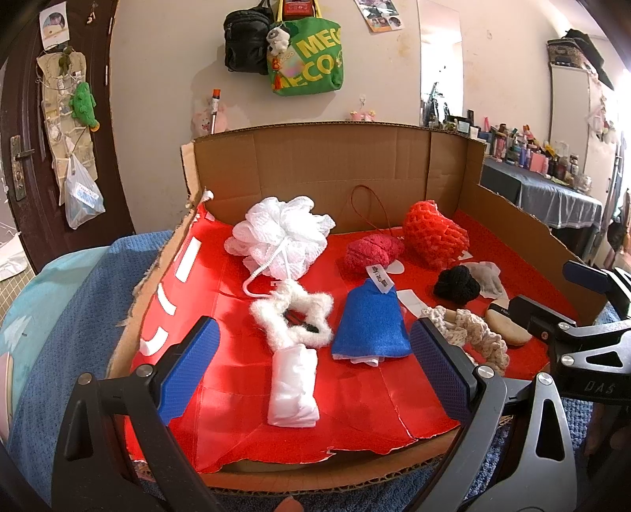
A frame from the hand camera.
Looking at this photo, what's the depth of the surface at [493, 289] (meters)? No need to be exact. 0.19 m.
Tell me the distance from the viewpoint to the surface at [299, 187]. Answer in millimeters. 268 mm.
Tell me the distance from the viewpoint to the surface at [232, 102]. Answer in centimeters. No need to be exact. 97 cm.
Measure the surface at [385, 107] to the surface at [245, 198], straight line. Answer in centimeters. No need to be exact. 112 cm.
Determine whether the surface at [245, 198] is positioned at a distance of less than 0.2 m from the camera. No.
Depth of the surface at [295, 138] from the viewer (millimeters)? 238 mm.
